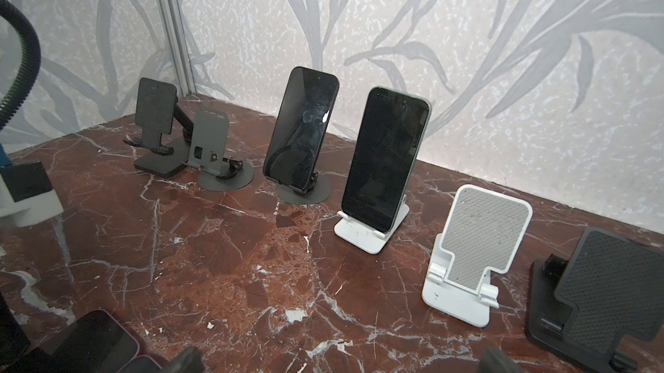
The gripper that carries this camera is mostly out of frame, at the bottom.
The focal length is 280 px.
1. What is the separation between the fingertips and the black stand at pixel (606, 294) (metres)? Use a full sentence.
The gap between the jaw tips and the black stand at pixel (606, 294) is about 0.27 m.
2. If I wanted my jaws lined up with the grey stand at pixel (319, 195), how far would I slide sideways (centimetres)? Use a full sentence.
The sideways correction needed to align the end effector with the grey stand at pixel (319, 195) is 3 cm left.
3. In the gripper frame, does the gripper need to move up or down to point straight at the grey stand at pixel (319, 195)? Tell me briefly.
It's down.
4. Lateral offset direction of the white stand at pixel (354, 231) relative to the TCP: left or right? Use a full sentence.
In this image, the white stand at pixel (354, 231) sits on the gripper's right.
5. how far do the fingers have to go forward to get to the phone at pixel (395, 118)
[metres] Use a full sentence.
For the fingertips to be even with the phone at pixel (395, 118), the arm must advance 0.24 m.
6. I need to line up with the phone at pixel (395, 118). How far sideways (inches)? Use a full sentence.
Lining my fingers up with the phone at pixel (395, 118) takes a sideways move of 2 in right.
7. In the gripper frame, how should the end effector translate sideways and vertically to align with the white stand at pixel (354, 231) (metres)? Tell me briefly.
Go 0.02 m right and 0.10 m down.
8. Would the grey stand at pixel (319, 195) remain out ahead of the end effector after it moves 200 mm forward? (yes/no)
yes
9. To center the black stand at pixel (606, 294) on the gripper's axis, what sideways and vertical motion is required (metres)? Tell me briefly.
You'd move 0.22 m right and 0.08 m down.
